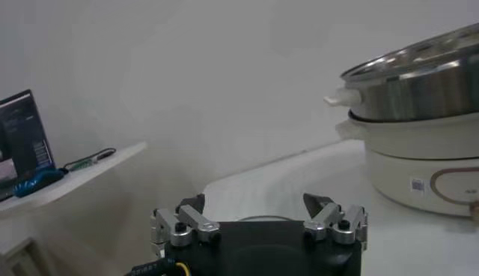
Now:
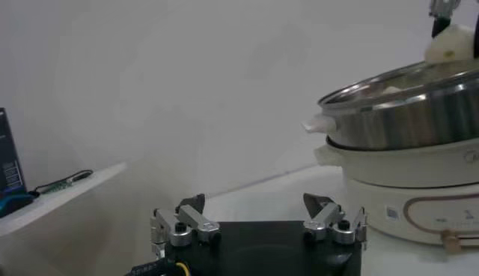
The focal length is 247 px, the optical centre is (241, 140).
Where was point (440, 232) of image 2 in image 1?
[469, 203]
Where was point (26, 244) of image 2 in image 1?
[57, 218]
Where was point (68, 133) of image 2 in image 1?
[90, 114]
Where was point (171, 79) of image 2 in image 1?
[188, 58]
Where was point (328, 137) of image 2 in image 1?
[351, 112]
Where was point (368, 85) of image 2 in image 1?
[394, 57]
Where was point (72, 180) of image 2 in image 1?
[97, 158]
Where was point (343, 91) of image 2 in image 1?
[367, 65]
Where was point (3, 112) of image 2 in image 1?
[30, 94]
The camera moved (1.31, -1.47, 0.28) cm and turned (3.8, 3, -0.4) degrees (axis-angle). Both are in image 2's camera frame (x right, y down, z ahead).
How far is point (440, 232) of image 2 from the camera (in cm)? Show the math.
In image 1: (469, 203)
Lens distortion: small
Without the rotation = (469, 203) rotated by (-3.8, -3, 0.4) degrees = (450, 219)
Disparity in y = 219 - 232 = -13 px
Pixels from centre = 219 - 140 = 79 px
Depth = (focal length · move down - pixels from centre · move ahead) / disparity = (247 · (-1.47) - 79 · 0.28) / (-13) = (-363.09 - 22.12) / (-13) = -385.21 / (-13) = 29.6 cm
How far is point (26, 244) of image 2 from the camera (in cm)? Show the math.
In image 1: (57, 218)
Lens distortion: small
Without the rotation = (57, 218) rotated by (-3.8, -3, 0.4) degrees = (31, 239)
Disparity in x = 31 - 26 = 5 px, too small to triangulate
Depth by eye ≈ 88.1 cm
